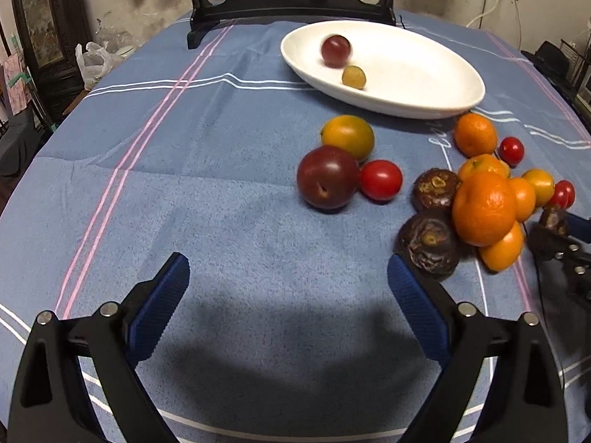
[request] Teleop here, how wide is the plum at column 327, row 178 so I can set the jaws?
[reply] 4 cm
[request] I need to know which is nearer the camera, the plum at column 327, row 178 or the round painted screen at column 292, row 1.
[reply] The plum
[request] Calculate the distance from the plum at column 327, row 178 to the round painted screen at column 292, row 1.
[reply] 39 cm
